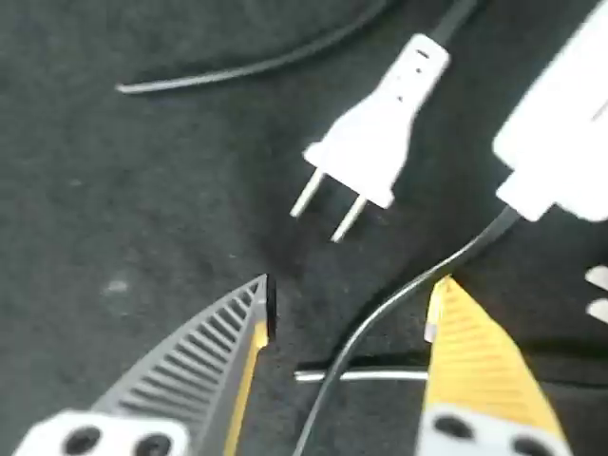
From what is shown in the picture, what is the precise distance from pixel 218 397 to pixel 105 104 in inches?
3.32

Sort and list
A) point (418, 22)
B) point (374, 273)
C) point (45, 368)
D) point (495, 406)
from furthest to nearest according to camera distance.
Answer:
1. point (45, 368)
2. point (374, 273)
3. point (418, 22)
4. point (495, 406)

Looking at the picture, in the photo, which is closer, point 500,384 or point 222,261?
point 500,384

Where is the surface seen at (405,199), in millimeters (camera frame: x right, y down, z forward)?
(30, -6, 118)

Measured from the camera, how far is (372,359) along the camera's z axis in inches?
5.29

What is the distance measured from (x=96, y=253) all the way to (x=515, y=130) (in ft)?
0.40

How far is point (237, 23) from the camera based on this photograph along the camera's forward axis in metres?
0.11

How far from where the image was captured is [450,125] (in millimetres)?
111

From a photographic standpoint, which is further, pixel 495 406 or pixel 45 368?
pixel 45 368

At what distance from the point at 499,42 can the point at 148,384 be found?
0.11 m

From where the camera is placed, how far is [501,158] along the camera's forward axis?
0.10 m

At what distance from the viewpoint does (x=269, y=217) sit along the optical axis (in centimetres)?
12.4

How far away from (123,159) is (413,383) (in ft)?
0.36

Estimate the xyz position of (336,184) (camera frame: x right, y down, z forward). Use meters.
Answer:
(0.012, -0.010, 0.119)

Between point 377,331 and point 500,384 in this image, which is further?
point 377,331

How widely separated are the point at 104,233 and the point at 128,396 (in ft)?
0.21

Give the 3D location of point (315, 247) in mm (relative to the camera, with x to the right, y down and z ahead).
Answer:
(6, 7, 125)

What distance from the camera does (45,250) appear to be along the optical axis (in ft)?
0.45

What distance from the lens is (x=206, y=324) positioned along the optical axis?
0.334ft

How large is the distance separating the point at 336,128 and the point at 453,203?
0.04m

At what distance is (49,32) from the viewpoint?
0.378ft

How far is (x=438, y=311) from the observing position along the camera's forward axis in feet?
0.35

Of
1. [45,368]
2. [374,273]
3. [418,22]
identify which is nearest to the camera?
[418,22]
